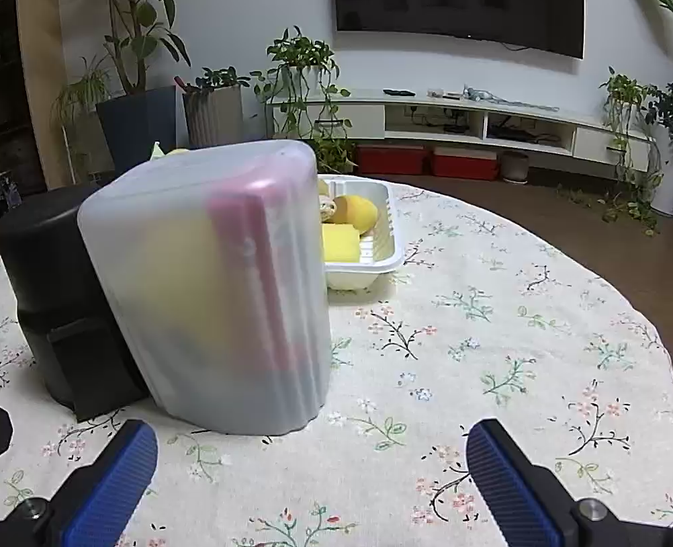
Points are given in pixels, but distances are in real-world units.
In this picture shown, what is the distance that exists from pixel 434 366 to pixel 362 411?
56 mm

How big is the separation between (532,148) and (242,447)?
2060 millimetres

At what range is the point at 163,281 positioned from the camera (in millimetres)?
159

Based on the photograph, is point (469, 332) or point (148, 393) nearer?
point (148, 393)

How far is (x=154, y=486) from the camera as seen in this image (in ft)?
0.538

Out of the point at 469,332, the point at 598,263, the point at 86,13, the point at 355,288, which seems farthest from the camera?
the point at 86,13

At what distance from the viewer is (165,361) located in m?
0.180

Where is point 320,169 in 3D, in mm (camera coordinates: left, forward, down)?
(68, 1829, -474)

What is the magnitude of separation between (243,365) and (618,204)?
7.475 feet

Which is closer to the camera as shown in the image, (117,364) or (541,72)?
(117,364)

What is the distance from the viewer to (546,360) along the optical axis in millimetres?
238

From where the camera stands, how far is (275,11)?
178.0 centimetres

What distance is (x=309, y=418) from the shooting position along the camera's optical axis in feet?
0.661

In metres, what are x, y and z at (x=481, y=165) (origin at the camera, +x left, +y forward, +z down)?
(-0.745, 1.974, -0.560)

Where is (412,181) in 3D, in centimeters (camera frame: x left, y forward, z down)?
(-37.4, 196.3, -45.4)

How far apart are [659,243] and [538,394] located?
190.9cm

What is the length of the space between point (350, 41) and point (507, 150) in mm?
971

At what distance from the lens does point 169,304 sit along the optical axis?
0.164m

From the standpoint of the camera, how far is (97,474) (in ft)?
0.247

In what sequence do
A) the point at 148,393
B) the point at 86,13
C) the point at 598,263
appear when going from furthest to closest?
the point at 86,13 → the point at 598,263 → the point at 148,393

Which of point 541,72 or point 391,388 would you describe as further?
point 541,72

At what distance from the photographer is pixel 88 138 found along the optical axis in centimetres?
202.3

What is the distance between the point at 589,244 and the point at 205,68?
192.4 centimetres
